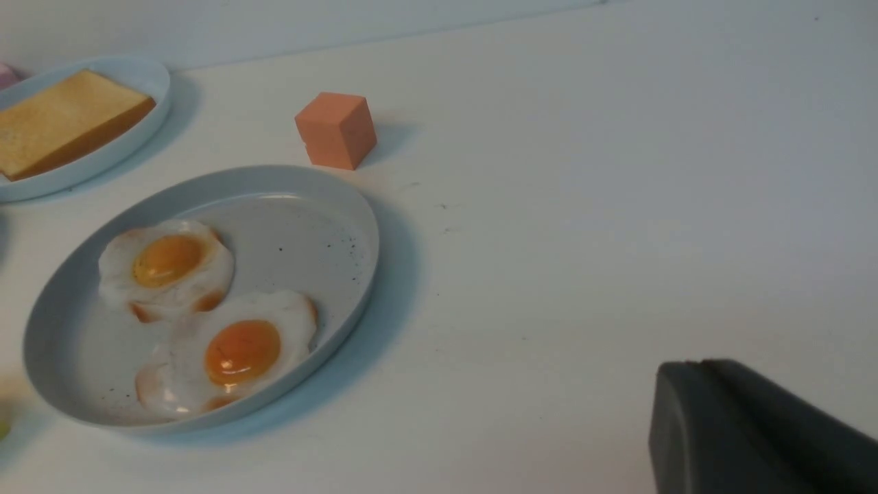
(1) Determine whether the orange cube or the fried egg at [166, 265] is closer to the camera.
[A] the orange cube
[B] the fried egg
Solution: B
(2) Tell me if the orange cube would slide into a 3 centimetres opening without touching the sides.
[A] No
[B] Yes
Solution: A
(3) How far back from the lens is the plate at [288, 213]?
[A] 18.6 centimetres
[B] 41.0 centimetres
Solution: B
